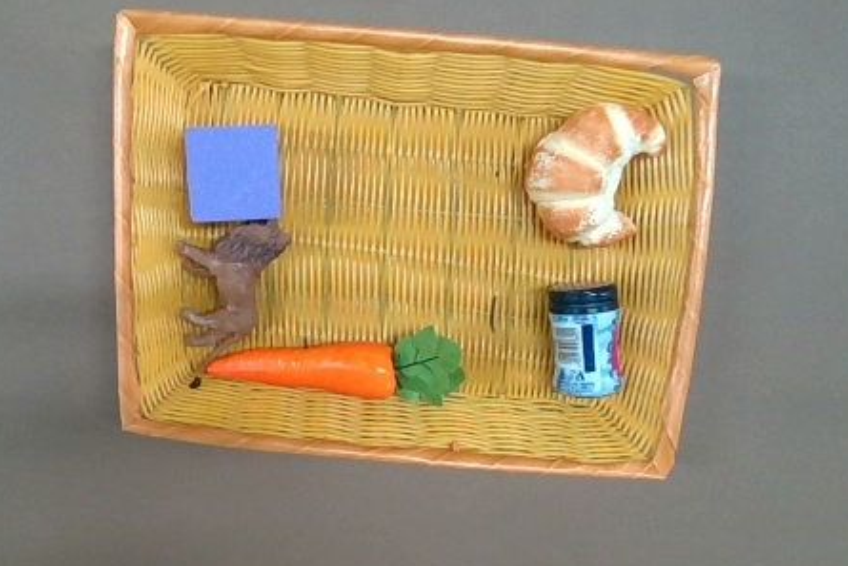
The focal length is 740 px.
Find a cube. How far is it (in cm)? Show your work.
Location: (233, 159)
Endpoints: (231, 126), (235, 220)
Size in the image = sqrt((235 - 231)^2 + (220 - 126)^2) = 94 px
Real size: about 6.0 cm
Depth = focal length * real size / size in the image = 740 * 6.0 / 94 = 47.2 cm
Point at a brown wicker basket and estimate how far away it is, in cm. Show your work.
Location: (410, 130)
Endpoints: (117, 224), (704, 269)
Size in the image = sqrt((704 - 117)^2 + (269 - 224)^2) = 589 px
Real size: about 39.2 cm
Depth = focal length * real size / size in the image = 740 * 39.2 / 589 = 49.2 cm
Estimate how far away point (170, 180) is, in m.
0.53
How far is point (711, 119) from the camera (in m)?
0.48
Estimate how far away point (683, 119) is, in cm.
48.5
